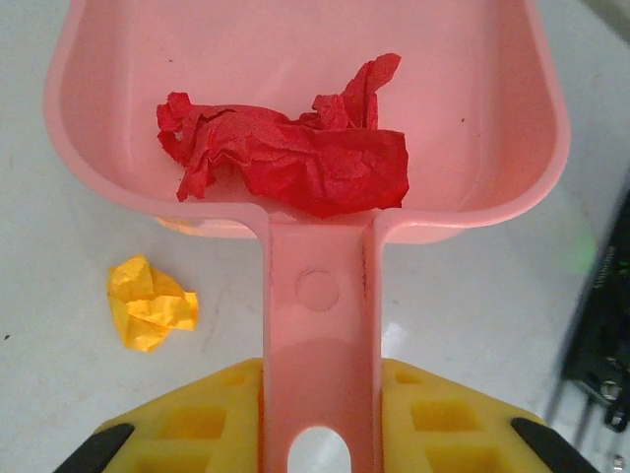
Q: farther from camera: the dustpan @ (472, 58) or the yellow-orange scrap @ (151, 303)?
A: yellow-orange scrap
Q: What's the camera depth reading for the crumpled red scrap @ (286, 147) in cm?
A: 11
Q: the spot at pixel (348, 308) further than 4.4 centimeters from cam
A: Yes
